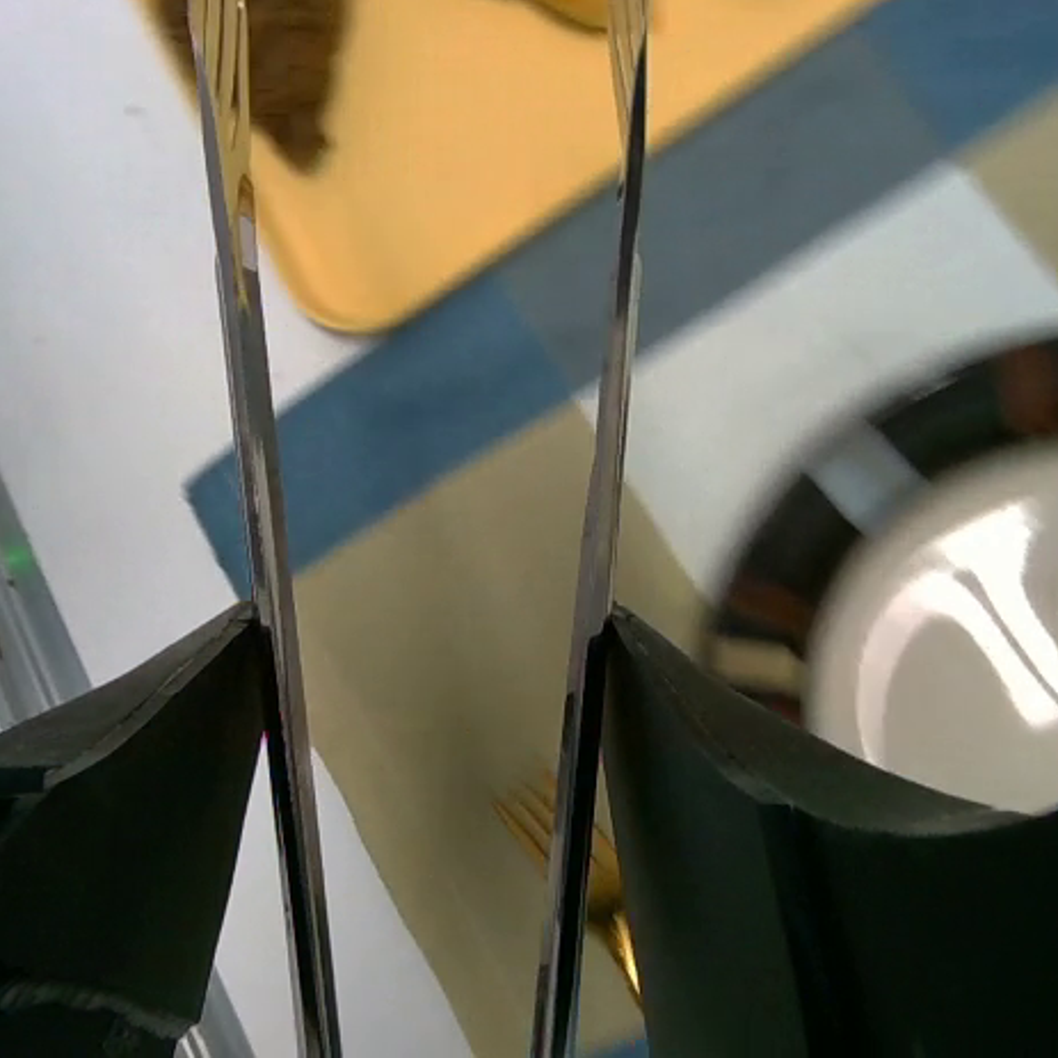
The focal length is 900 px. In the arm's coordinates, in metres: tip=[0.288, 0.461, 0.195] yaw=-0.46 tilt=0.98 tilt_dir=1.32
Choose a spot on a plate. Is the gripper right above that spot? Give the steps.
Plate: pixel (924, 602)
Where the gripper would land: (595, 600)
Error right in the image ≈ 0.101 m
Error up in the image ≈ 0.001 m
Image right, in the arm's axes = (cos(yaw), sin(yaw)) = (cos(-0.46), sin(-0.46)) = (0.896, -0.444)
Image up, in the arm's axes = (-sin(yaw), cos(yaw)) = (0.444, 0.896)
Move = error right · image right + error up · image up = 0.101 · (0.896, -0.444) + 0.001 · (0.444, 0.896) = (0.091, -0.044) m
Goal = tip + move = (0.288, 0.461) + (0.091, -0.044) = (0.379, 0.417) m
Distance to move = √(0.091² + (-0.044)²) = 0.101 m
Lined up (within 0.02 m)? 0.101 ≥ 0.02, so no
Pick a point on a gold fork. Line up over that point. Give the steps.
Gold fork: pixel (529, 812)
Where the gripper would land: (595, 600)
Error right in the image ≈ -0.024 m
Error up in the image ≈ -0.075 m
Image right, in the arm's axes = (cos(yaw), sin(yaw)) = (cos(-0.46), sin(-0.46)) = (0.896, -0.444)
Image up, in the arm's axes = (-sin(yaw), cos(yaw)) = (0.444, 0.896)
Move = error right · image right + error up · image up = -0.024 · (0.896, -0.444) + (-0.075) · (0.444, 0.896) = (-0.055, -0.057) m
Goal = tip + move = (0.288, 0.461) + (-0.055, -0.057) = (0.233, 0.404) m
Distance to move = √((-0.055)² + (-0.057)²) = 0.079 m
Lined up to begin with (within 0.02 m)? 0.079 ≥ 0.02, so no
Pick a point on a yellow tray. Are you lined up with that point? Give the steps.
Yellow tray: pixel (474, 126)
Where the gripper would land: (595, 600)
Error right in the image ≈ -0.044 m
Error up in the image ≈ 0.171 m
Image right, in the arm's axes = (cos(yaw), sin(yaw)) = (cos(-0.46), sin(-0.46)) = (0.896, -0.444)
Image up, in the arm's axes = (-sin(yaw), cos(yaw)) = (0.444, 0.896)
Move = error right · image right + error up · image up = -0.044 · (0.896, -0.444) + 0.171 · (0.444, 0.896) = (0.037, 0.173) m
Goal = tip + move = (0.288, 0.461) + (0.037, 0.173) = (0.325, 0.634) m
Distance to move = √(0.037² + 0.173²) = 0.177 m
Lined up (within 0.02 m)? 0.177 ≥ 0.02, so no
